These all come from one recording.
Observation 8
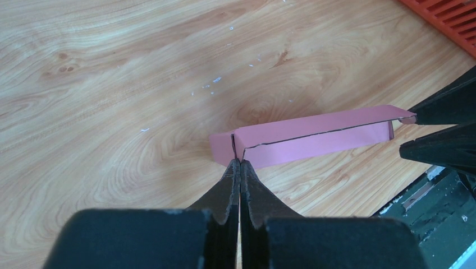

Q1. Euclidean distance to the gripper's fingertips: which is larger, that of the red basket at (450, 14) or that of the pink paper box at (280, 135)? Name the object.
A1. The red basket.

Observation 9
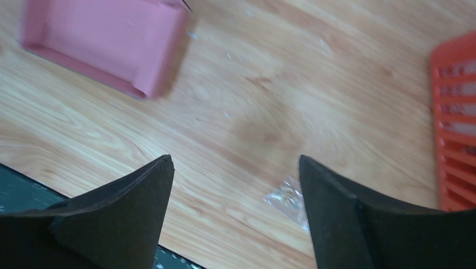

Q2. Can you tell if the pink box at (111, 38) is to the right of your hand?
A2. No.

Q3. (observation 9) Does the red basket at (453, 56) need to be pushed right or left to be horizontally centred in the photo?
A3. Left.

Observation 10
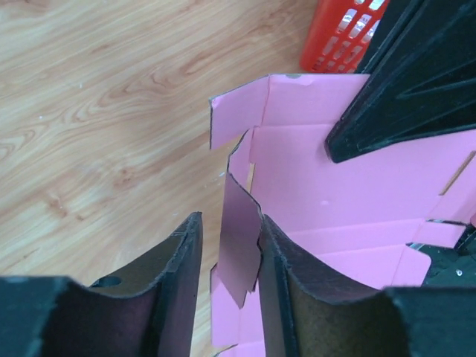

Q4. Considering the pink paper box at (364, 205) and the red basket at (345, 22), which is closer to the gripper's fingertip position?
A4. The pink paper box.

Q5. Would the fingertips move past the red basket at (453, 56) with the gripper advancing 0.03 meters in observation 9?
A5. No.

